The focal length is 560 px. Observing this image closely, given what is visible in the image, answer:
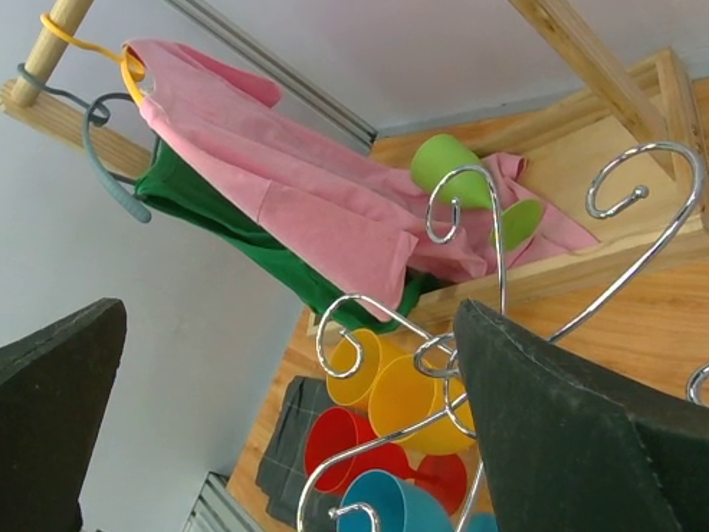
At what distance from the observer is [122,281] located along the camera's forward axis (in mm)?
911

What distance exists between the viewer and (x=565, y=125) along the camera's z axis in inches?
28.58

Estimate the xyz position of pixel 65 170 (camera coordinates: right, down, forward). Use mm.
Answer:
(-458, -151, 845)

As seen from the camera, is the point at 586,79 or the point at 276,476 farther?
the point at 276,476

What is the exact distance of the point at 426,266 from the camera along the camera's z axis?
74.8 centimetres

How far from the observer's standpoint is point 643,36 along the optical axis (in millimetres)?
652

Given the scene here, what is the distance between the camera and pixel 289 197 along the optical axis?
0.520 m

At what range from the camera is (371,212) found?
1.964ft

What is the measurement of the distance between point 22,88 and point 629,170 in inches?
27.59

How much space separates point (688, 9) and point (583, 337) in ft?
1.185

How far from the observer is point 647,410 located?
0.080m

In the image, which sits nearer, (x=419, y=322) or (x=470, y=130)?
(x=419, y=322)

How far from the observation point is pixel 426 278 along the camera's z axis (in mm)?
762

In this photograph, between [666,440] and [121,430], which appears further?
[121,430]

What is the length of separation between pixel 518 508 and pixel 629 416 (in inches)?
1.70

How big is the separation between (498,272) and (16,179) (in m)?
0.709

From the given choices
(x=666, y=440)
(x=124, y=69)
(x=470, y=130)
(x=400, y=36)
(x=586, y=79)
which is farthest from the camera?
(x=470, y=130)

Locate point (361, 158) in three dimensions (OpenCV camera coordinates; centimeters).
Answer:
(1.0, -16.5, 85.6)

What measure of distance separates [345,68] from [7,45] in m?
0.537

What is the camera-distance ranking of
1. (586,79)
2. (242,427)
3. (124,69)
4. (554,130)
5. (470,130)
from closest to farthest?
(586,79)
(124,69)
(554,130)
(470,130)
(242,427)

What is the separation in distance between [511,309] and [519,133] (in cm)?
24.1

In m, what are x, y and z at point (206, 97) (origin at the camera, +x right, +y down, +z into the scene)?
(-0.175, -0.200, 0.641)

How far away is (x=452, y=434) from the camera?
52.3cm
